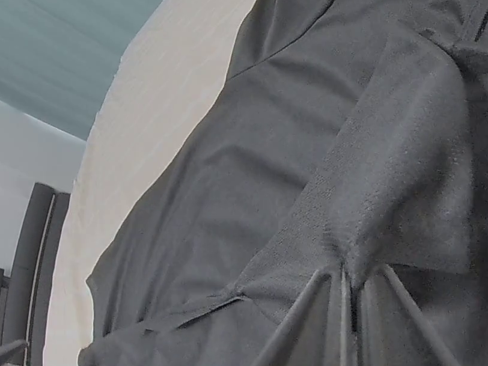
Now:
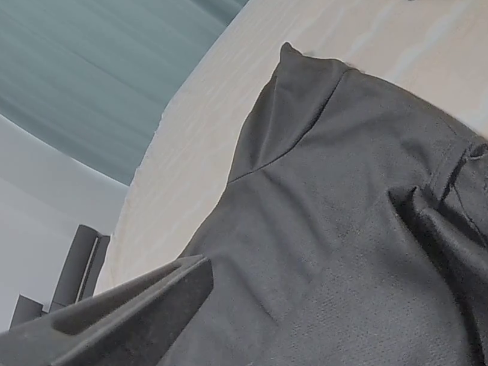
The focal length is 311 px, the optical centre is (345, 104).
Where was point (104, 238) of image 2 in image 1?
[63, 194]
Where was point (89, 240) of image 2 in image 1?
[46, 198]
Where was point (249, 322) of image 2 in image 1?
[268, 199]
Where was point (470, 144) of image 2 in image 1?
out of view
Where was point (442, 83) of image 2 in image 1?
out of view
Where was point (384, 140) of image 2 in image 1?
[410, 5]
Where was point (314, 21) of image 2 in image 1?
out of view
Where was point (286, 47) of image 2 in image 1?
out of view
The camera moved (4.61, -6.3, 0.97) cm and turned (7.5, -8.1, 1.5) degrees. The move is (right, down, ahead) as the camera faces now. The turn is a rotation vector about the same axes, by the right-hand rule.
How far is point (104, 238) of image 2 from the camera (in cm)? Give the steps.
In image 1: (63, 194)
Lens distortion: too large to triangulate
Depth: about 177.6 cm
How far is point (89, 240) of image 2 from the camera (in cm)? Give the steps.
In image 1: (46, 198)
Lens distortion: too large to triangulate
Depth: about 170.1 cm
